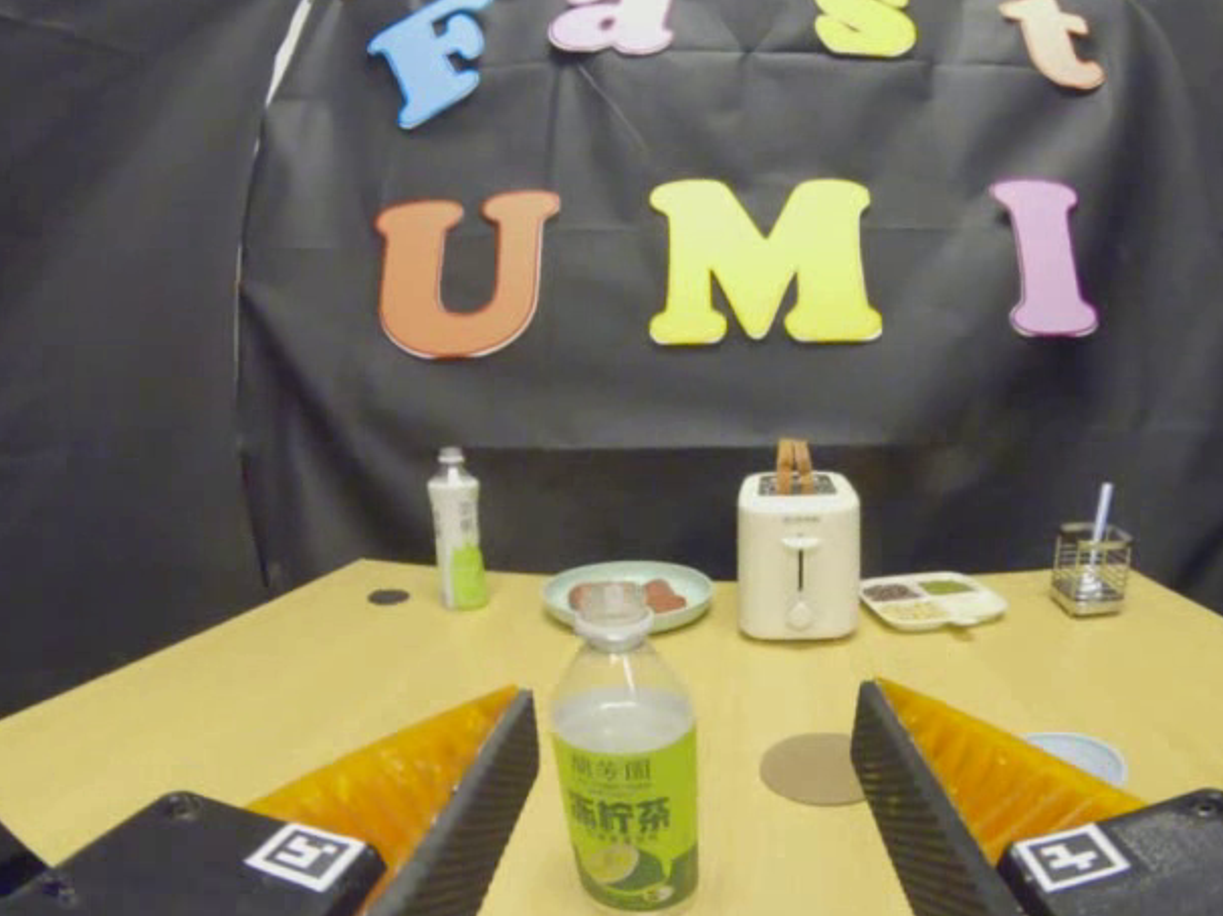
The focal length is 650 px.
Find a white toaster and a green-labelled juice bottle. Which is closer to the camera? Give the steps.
White toaster: pixel (800, 523), depth ~ 61.9 cm
Green-labelled juice bottle: pixel (620, 721), depth ~ 22.0 cm
Depths: 22.0 < 61.9
Closer: green-labelled juice bottle
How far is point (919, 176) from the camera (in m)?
0.94
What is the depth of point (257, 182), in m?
0.86
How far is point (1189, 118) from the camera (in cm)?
86.1
